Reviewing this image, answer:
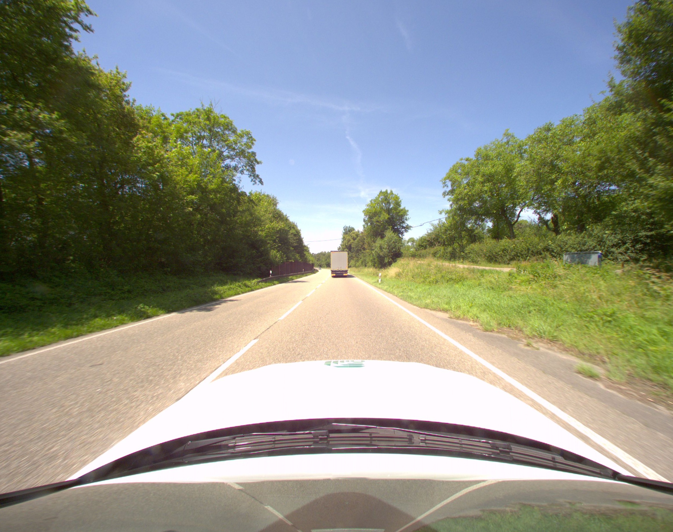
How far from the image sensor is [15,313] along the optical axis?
713 cm

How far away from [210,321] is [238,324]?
3.92ft

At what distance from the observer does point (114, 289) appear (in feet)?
35.7

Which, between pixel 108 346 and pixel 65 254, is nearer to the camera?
pixel 108 346

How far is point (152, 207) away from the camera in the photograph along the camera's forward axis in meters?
13.6

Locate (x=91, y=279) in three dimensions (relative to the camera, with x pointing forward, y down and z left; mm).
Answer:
(10910, 645, 10814)

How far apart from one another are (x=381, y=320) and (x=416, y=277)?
46.8 feet

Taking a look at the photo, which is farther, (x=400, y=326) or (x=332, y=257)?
(x=332, y=257)

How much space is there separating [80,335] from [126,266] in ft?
28.0

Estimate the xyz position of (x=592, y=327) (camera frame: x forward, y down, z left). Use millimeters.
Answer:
(5108, 1259, -5094)

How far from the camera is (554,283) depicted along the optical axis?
7.34m

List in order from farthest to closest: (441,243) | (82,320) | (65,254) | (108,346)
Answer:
1. (441,243)
2. (65,254)
3. (82,320)
4. (108,346)

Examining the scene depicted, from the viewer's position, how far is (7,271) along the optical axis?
8.65m

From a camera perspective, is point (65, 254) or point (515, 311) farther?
point (65, 254)

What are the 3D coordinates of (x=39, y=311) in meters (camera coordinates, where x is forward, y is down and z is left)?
(7.65, 1.42, 9.15)

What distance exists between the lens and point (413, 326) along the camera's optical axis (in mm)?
6336

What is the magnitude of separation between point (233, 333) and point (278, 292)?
1008 cm

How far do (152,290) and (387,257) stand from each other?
3420 centimetres

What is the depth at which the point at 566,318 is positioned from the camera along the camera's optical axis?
18.9 feet

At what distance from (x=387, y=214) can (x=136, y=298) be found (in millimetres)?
39811

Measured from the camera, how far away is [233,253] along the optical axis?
24.4m

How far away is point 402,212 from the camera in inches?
1832

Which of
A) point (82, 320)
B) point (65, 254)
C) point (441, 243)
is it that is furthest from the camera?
point (441, 243)
